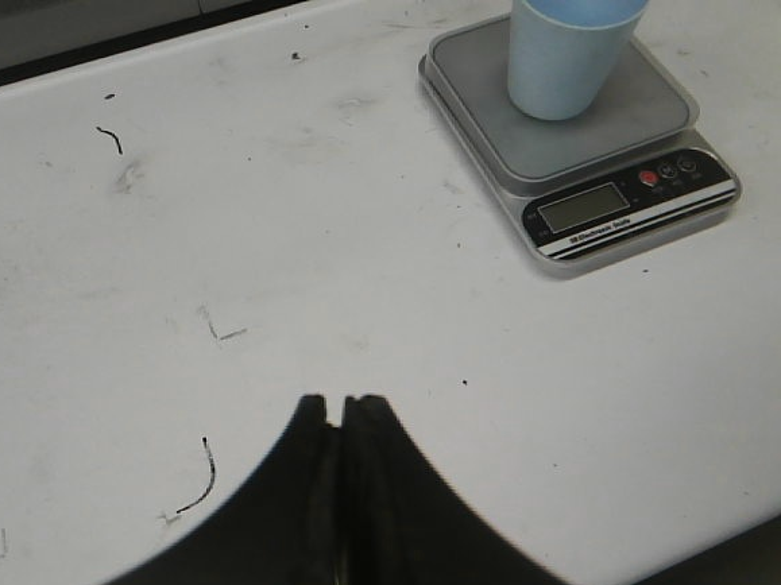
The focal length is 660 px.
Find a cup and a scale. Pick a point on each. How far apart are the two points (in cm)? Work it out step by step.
Cup: at (567, 46), depth ≈ 37.2 cm
Scale: at (596, 188), depth ≈ 42.5 cm
Difference across the image ≈ 7.9 cm
Depth difference = 42.5 - 37.2 = 5.3 cm
Straight-line distance = √(difference across the image² + depth difference²) = √(7.9² + 5.3²) = 9.5 cm
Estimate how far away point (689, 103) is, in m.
0.440
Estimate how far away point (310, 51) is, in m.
0.531
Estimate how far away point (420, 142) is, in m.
0.479
